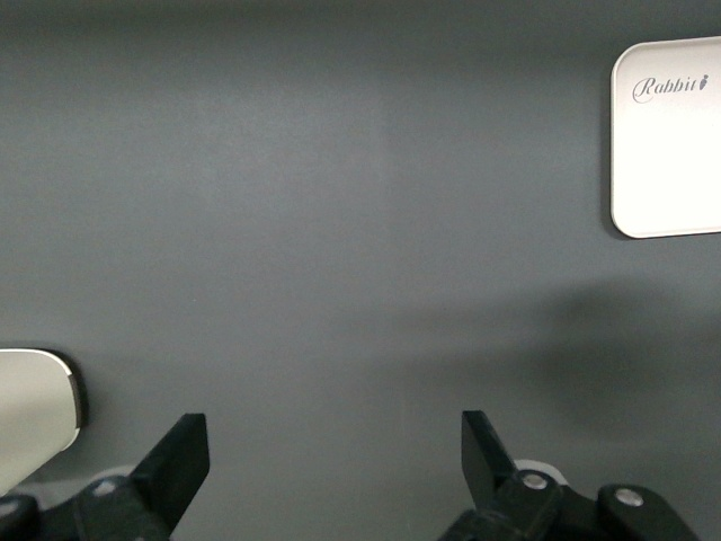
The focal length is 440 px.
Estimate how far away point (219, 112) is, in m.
0.501
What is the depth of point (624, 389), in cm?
55.3
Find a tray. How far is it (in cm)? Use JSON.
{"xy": [665, 135], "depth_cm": 50.9}
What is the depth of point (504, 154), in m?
0.511
